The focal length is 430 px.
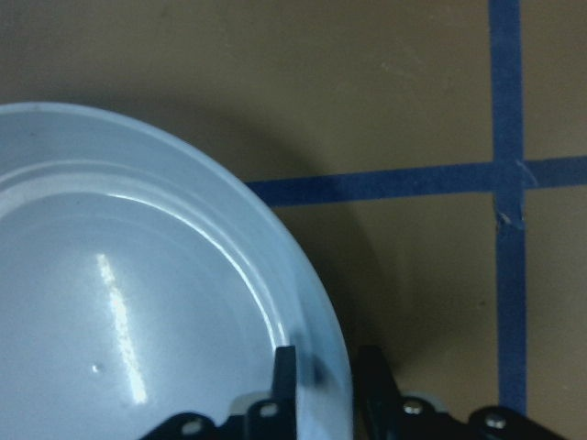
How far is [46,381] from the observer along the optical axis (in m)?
0.169

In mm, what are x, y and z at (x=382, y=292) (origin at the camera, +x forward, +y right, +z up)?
(155, 31, -26)

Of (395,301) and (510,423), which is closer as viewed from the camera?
(510,423)

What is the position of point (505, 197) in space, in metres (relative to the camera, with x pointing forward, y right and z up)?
(0.146, 0.072, 0.008)

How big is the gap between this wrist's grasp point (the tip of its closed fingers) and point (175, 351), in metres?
0.058

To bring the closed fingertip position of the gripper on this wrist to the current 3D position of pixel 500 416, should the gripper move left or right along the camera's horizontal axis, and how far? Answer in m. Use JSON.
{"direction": "right", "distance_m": 0.040}

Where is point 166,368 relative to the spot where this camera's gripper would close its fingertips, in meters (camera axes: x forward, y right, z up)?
(0.004, -0.061, 0.000)

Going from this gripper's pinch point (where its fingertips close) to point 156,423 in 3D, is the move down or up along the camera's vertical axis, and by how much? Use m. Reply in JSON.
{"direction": "down", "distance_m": 0.022}

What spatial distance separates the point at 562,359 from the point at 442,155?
8.5 centimetres

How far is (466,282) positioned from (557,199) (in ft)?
0.135

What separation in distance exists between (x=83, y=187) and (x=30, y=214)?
24mm

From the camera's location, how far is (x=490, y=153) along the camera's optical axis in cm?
14.4

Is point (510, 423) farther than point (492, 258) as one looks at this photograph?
No

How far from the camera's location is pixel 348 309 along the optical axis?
15.7 cm

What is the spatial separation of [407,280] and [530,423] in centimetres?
5.8

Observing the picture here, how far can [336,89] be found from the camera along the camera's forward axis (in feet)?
0.482

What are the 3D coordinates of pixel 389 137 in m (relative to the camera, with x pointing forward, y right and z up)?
(0.147, 0.032, 0.029)

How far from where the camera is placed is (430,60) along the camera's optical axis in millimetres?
142

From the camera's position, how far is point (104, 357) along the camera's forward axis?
0.543 feet

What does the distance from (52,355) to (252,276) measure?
3.47 inches

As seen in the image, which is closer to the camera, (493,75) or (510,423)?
(510,423)

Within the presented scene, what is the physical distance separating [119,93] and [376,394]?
13.4cm

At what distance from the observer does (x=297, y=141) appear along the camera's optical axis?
15.0 cm

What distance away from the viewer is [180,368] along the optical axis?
16.3 cm

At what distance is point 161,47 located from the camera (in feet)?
0.496
